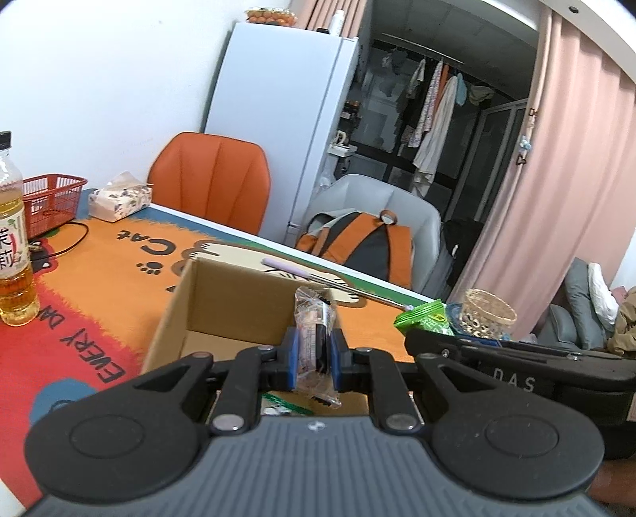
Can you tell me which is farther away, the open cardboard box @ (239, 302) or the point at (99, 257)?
the point at (99, 257)
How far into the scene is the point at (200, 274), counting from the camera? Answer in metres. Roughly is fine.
~0.30 metres
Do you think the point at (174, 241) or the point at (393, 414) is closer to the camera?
the point at (393, 414)
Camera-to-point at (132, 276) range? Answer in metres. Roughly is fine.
~0.39 metres
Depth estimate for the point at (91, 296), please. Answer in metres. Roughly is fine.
~0.32 metres
